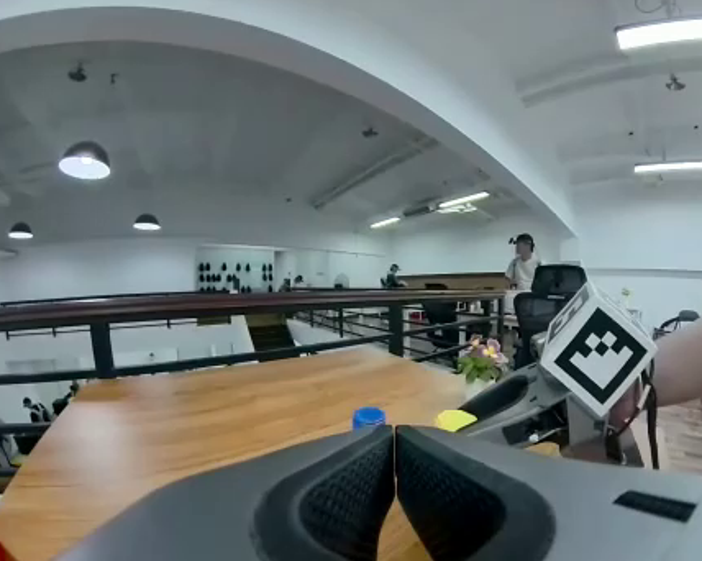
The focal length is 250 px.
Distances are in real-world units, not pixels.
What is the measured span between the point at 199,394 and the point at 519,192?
311.1cm

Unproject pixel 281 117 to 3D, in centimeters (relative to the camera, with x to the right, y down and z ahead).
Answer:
(-105.7, -235.3, 331.2)

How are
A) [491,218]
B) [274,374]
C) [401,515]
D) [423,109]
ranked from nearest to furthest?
[401,515], [274,374], [423,109], [491,218]

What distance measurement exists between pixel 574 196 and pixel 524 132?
249.2cm

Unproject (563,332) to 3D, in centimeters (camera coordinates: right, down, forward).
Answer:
(15.0, 3.5, 13.5)

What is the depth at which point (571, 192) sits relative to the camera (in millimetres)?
3553

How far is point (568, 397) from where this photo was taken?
122 mm

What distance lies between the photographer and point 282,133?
12.215 ft

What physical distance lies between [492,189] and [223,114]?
4.700 meters

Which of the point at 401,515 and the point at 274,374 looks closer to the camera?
the point at 401,515

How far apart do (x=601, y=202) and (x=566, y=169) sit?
3.045 ft

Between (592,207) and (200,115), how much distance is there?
262.65 inches

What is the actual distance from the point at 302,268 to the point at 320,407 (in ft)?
18.287

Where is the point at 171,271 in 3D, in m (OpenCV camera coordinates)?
(-4.206, -0.283, 5.355)

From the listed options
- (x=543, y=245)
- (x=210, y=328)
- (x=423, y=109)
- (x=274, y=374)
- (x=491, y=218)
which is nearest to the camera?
(x=274, y=374)

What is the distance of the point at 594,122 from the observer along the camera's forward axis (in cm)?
218.3

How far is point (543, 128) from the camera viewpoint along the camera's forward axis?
2.701 meters

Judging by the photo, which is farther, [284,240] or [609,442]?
[284,240]

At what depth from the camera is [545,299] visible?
111.8 cm

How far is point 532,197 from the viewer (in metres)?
2.371

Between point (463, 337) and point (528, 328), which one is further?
point (463, 337)

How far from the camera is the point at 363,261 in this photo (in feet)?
19.219

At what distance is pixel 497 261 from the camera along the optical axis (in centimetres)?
464.1
